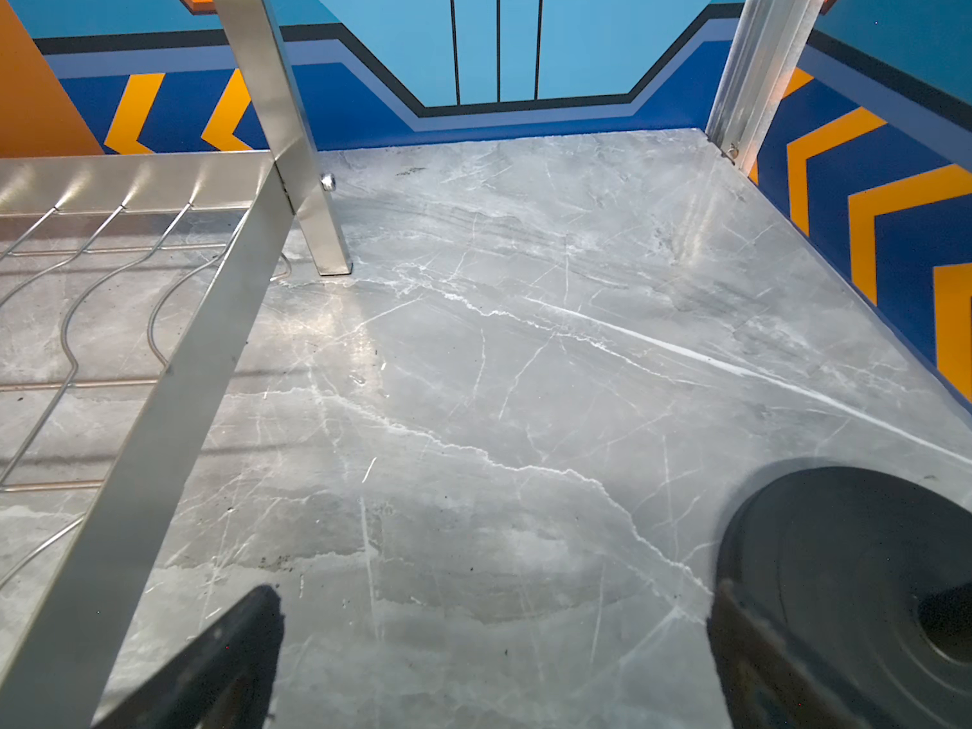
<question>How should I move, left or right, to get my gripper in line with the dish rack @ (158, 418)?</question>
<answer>Left.</answer>
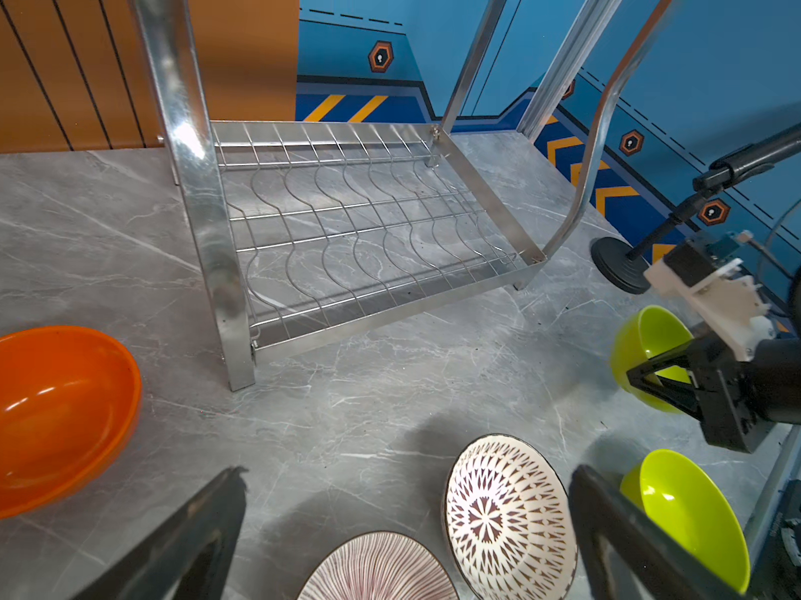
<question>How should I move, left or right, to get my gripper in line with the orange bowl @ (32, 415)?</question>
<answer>Left.</answer>
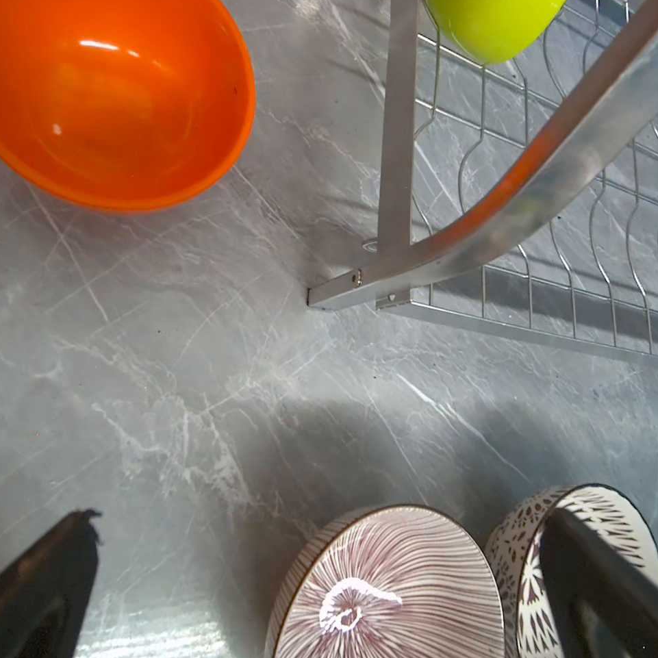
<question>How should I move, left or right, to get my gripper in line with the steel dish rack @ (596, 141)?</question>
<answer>Right.</answer>
